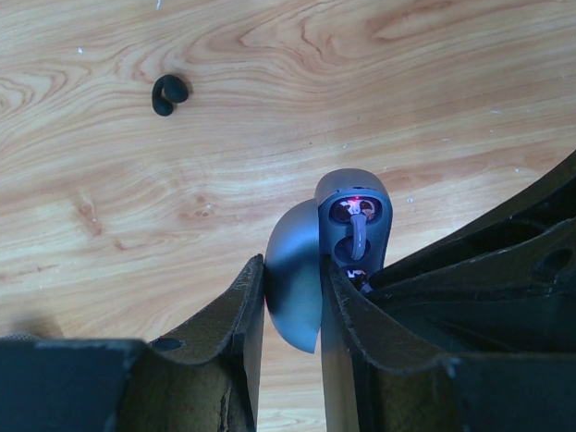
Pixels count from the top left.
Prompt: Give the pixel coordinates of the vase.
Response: There isn't a vase in this view.

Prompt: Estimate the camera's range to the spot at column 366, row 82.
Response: 25cm.

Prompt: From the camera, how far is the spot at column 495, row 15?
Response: 23cm.

